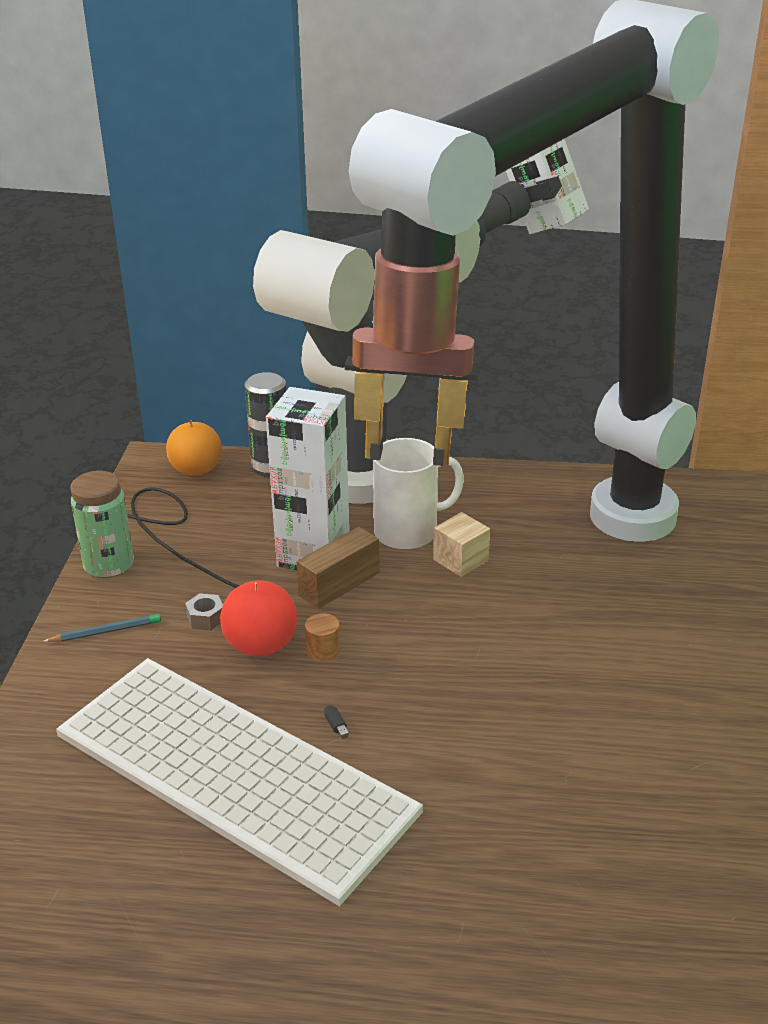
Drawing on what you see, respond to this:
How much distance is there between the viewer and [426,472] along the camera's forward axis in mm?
1435

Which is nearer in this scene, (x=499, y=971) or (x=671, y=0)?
(x=499, y=971)

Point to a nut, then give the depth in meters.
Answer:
(204, 611), 1.392 meters

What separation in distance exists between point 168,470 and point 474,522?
44.6 cm

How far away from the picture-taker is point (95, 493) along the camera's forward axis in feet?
4.53

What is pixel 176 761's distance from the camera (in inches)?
46.41

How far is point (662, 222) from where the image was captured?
1.25m

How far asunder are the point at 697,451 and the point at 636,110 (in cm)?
118.6

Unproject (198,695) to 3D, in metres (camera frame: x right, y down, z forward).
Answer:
(-0.192, 0.189, 1.255)

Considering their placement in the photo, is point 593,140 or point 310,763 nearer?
point 310,763

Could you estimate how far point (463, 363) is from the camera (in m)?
1.07

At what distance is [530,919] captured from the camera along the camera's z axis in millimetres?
1047

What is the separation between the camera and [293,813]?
1124 millimetres

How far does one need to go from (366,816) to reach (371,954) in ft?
0.45

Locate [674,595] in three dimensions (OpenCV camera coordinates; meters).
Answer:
(0.337, 0.097, 1.409)

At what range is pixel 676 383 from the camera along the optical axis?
12.175 feet

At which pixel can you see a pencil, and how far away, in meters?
(106,628), 1.359 meters

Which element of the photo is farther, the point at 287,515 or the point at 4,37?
the point at 4,37

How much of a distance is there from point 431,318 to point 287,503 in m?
0.43
